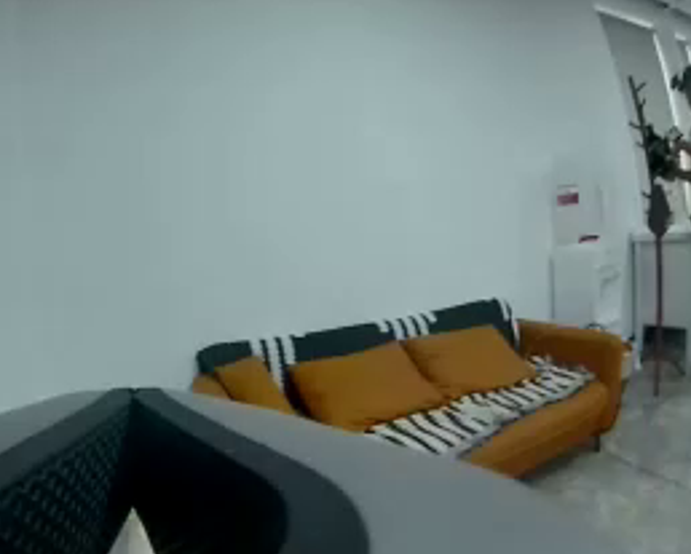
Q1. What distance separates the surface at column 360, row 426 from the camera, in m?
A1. 1.496

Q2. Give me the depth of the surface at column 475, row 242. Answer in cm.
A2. 224.3

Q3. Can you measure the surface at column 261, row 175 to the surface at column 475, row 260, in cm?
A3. 120.1

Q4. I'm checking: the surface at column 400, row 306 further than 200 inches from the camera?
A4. no

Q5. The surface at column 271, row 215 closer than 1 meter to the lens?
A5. no

